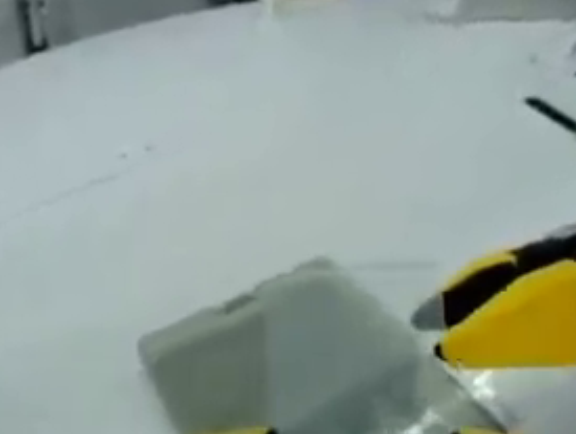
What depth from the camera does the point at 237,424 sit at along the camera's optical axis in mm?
261

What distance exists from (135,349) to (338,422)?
171 mm

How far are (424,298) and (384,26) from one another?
0.773m

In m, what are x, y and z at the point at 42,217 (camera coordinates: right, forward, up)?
(-0.278, 0.449, 0.004)

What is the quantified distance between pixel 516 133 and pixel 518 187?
0.477 ft

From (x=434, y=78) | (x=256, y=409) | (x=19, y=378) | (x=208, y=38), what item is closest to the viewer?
(x=256, y=409)

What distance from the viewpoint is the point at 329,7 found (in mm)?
1048

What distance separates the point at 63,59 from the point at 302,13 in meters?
0.561

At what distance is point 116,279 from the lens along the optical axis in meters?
0.382

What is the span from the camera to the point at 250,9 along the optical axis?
3.370 ft

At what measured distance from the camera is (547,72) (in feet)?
2.616

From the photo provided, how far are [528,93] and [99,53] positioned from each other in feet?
2.774

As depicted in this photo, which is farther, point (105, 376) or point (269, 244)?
point (269, 244)

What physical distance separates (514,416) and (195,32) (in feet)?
2.937

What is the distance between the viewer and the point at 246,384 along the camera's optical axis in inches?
11.36

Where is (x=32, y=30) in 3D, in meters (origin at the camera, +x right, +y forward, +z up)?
(-1.434, 1.997, 1.015)

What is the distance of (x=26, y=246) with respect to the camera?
1.362 feet

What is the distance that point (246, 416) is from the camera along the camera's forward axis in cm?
26.7

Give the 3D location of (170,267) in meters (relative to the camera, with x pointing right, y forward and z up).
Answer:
(-0.107, 0.393, -0.044)

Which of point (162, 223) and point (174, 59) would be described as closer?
point (162, 223)

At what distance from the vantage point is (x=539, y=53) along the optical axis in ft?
2.935

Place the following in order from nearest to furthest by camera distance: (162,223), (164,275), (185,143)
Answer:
(164,275), (162,223), (185,143)
